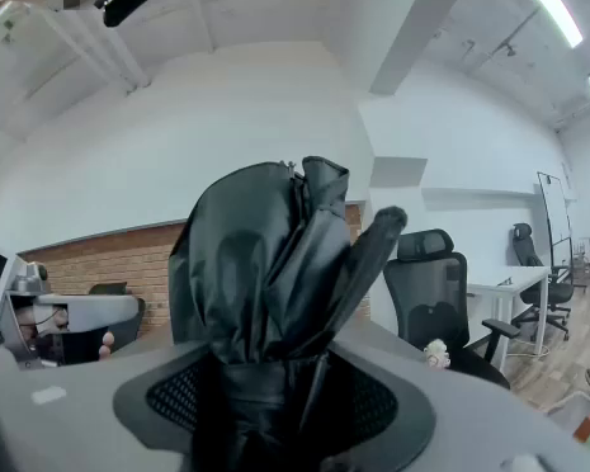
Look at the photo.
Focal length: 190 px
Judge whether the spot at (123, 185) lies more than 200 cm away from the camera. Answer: no
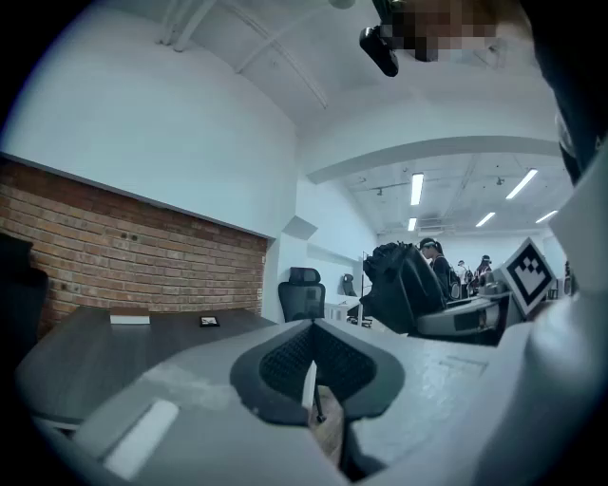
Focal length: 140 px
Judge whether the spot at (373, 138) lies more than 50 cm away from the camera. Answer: yes
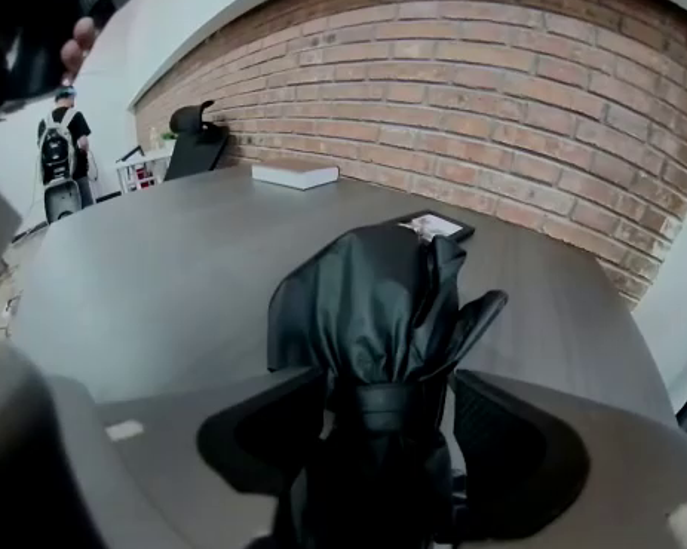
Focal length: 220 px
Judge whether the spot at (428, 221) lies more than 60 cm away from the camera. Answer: no
